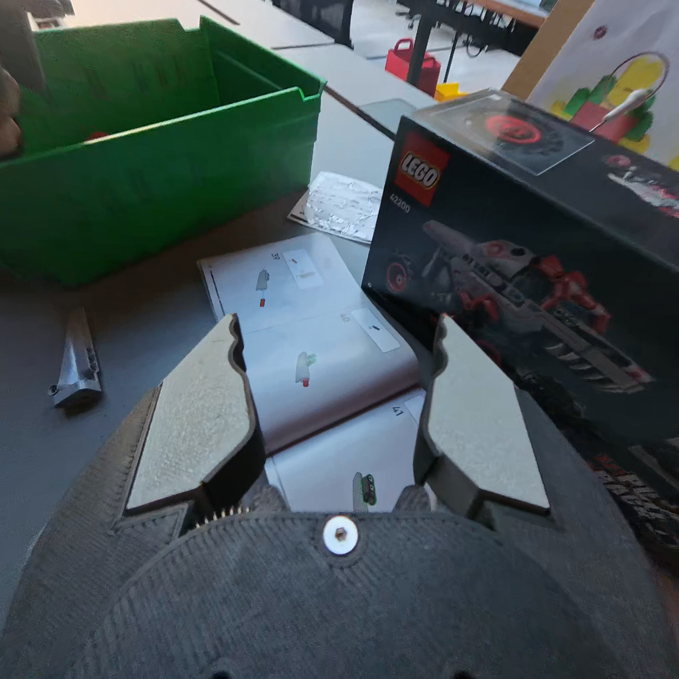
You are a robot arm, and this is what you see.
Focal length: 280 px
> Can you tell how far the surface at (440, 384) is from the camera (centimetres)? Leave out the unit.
8.9
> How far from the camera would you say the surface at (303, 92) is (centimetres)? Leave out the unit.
28.5
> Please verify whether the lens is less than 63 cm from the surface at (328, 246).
Yep.
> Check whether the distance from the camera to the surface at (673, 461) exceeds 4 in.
Yep.
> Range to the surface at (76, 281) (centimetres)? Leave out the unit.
23.7
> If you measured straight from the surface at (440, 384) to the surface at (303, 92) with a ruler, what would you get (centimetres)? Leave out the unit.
33.4
